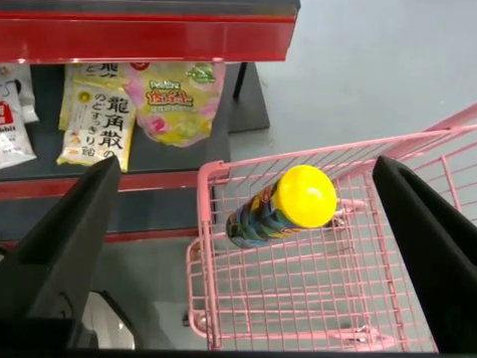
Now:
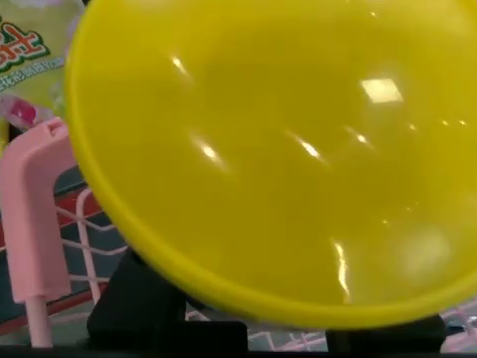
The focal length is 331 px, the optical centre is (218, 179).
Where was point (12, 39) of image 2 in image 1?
[178, 96]
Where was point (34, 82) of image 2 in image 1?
[174, 114]
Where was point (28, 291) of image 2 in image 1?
[207, 220]
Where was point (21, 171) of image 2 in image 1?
[209, 179]
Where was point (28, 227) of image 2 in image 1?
[209, 199]
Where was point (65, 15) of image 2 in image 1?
[210, 96]
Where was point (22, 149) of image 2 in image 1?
[210, 171]
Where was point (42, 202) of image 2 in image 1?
[210, 191]
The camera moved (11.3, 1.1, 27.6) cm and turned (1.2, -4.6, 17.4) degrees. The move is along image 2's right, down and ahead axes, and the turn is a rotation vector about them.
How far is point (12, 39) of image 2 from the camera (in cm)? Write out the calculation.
In image 1: (178, 96)
Lens distortion: small
Corrected for the turn = (178, 96) rotated by (-1.2, 4.6, -17.4) degrees = (183, 115)
Shift in x = 183 - 12 = 171 px
Pixels from centre = 183 - 218 = -35 px
Depth = (focal length × move right - pixels from centre × move ahead) / shift = (331 × 11.3 - (-35) × 27.6) / 171 = (3740.3 - (-966)) / 171 = 4706.3 / 171 = 27.5 cm
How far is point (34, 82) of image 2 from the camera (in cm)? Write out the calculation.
In image 1: (174, 114)
Lens distortion: small
Corrected for the turn = (174, 114) rotated by (-1.2, 4.6, -17.4) degrees = (184, 134)
Shift in x = 184 - 34 = 150 px
Pixels from centre = 184 - 218 = -34 px
Depth = (focal length × move right - pixels from centre × move ahead) / shift = (331 × 11.3 - (-34) × 27.6) / 150 = (3740.3 - (-938.4)) / 150 = 4678.7 / 150 = 31.2 cm
